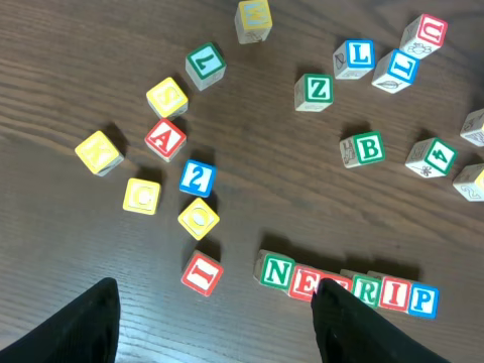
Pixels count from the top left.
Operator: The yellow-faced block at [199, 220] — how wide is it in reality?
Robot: 3 centimetres
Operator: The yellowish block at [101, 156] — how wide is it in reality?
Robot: 3 centimetres
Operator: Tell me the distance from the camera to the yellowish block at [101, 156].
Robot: 30 centimetres
